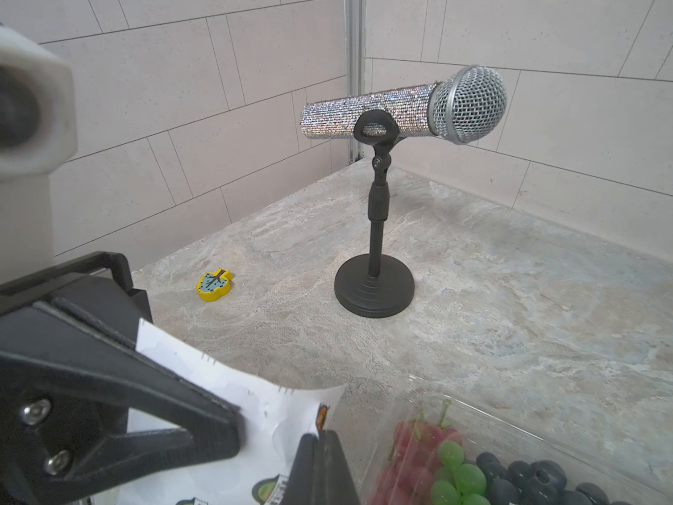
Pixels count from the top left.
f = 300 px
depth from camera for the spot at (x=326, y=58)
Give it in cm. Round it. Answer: 67 centimetres
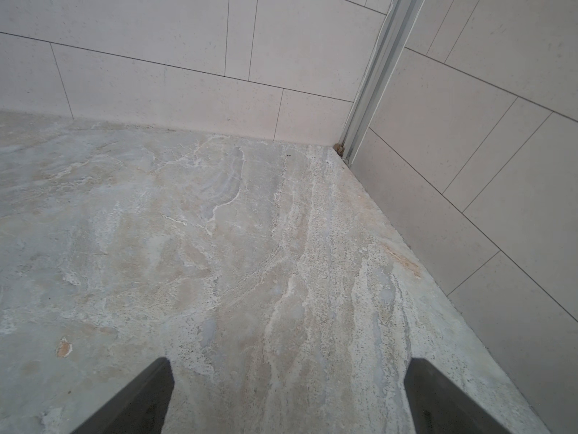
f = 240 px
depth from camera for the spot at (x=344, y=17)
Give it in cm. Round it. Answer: 38 centimetres
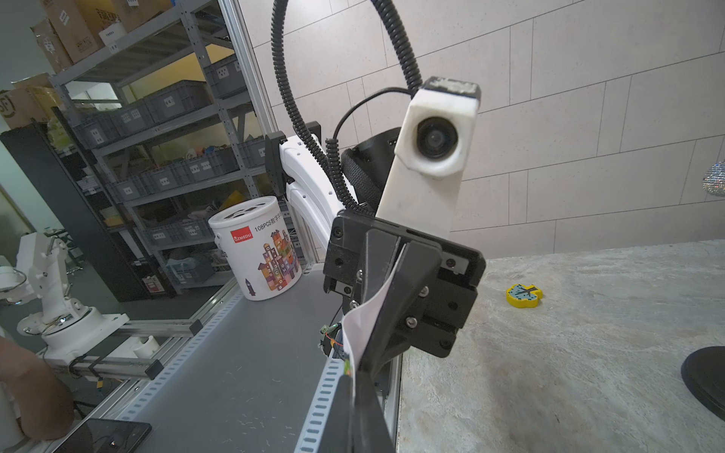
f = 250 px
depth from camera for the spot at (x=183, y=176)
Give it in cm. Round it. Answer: 203 centimetres
